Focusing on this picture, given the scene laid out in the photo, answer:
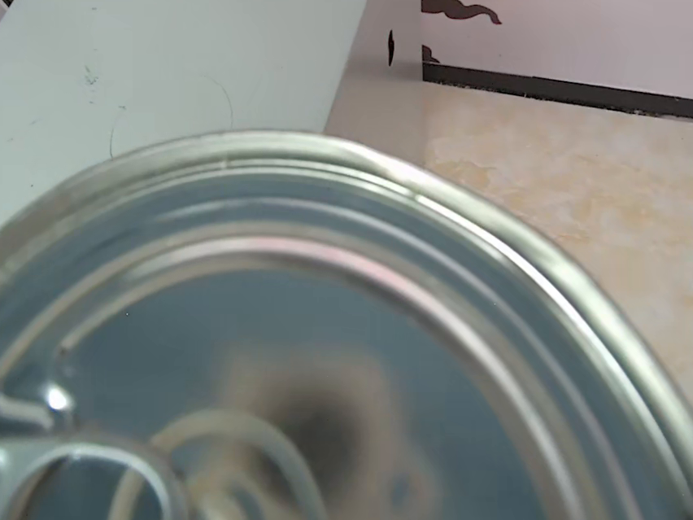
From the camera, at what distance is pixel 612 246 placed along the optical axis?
556mm

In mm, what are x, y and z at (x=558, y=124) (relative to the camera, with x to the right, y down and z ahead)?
(217, -137, 601)

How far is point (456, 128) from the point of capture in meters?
0.613

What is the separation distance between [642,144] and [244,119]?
1.603 ft

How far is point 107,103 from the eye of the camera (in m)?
0.246

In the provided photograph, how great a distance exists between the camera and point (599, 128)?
593 millimetres

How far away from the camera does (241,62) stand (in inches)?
9.53

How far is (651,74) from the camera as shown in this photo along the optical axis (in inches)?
23.92

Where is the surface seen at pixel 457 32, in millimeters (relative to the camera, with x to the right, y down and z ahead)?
(123, -245, 623)

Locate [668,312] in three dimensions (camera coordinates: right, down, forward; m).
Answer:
(0.273, 0.037, 0.533)

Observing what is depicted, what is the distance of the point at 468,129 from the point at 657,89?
203 millimetres

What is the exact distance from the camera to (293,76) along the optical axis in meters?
0.235

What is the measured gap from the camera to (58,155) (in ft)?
0.787

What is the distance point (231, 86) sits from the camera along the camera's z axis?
239mm
